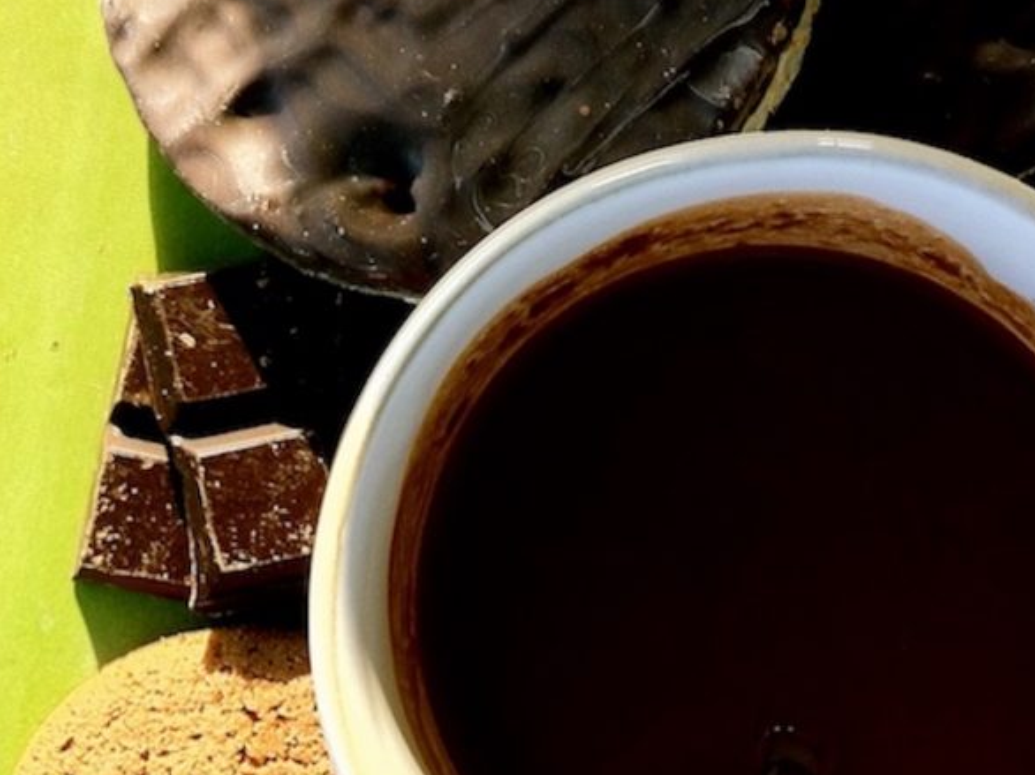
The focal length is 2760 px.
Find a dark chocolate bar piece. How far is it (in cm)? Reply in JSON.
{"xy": [226, 429], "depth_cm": 30.5}
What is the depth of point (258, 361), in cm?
30.5
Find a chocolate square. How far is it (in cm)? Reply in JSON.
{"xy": [249, 512], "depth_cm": 30.0}
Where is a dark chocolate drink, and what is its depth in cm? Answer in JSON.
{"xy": [770, 595], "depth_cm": 26.4}
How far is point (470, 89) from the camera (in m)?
0.281
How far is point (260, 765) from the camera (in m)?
0.308
